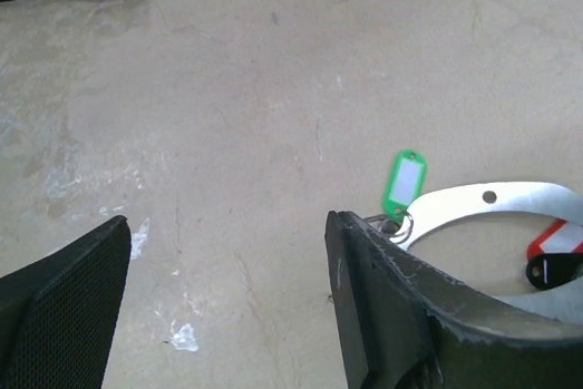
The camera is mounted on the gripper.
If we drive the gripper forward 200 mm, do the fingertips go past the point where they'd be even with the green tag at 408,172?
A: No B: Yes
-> B
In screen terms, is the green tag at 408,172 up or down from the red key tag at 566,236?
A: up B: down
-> A
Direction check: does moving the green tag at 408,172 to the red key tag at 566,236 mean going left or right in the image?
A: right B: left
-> A
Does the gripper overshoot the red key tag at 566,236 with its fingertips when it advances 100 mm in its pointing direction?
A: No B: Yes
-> B
